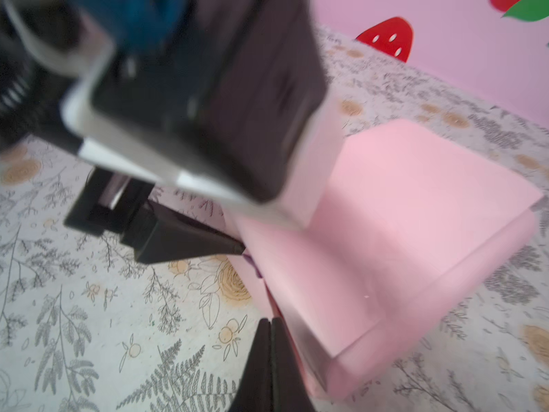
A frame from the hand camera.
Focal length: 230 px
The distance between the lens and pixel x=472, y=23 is 418 mm.
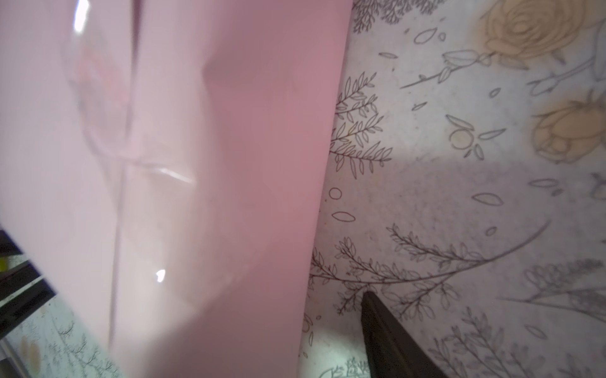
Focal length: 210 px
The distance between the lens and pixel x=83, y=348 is 218 mm.
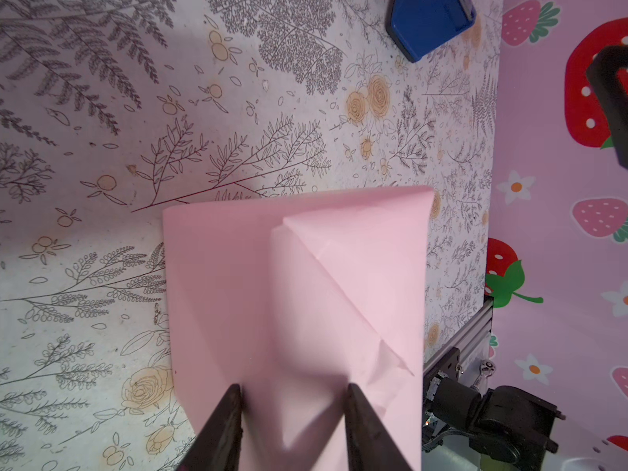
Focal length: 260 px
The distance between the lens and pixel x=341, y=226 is 81 mm.
